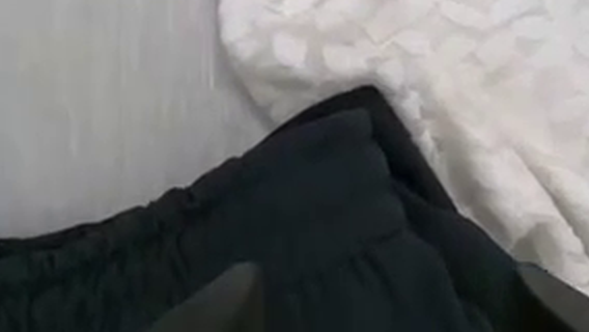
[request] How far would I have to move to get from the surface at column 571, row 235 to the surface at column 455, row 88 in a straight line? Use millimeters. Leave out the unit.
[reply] 76
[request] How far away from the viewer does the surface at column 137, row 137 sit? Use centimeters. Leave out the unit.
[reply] 29.1
